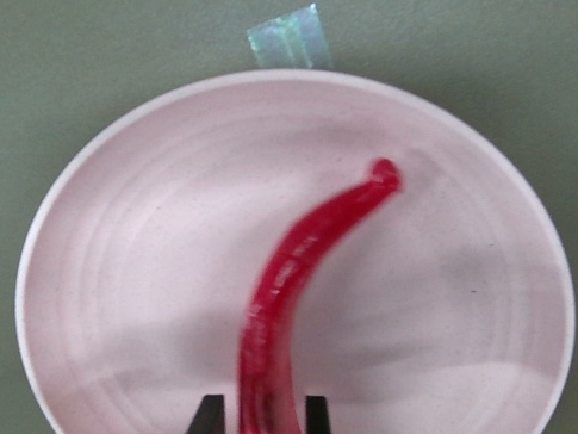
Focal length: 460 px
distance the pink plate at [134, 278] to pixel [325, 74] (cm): 10.1
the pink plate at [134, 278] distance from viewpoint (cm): 17.3
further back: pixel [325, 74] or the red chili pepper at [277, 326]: red chili pepper at [277, 326]
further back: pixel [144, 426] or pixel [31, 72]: pixel [144, 426]
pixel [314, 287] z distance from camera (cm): 17.5
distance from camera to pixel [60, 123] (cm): 16.4
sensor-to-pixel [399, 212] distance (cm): 16.4
